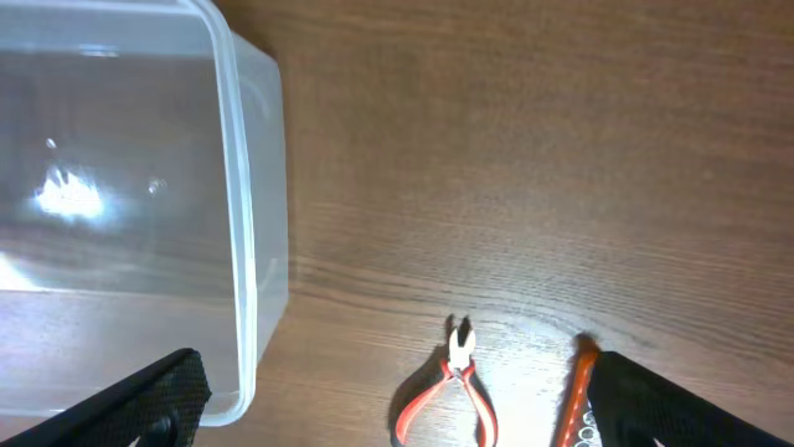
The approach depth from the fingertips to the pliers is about 14.1 centimeters.
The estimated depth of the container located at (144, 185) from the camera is 26.1 centimeters.
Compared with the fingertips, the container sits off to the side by 16.4 centimeters left.
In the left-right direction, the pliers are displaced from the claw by 4.2 centimeters right.
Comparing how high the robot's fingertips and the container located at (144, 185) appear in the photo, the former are lower.
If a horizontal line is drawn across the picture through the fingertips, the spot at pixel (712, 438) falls below it.
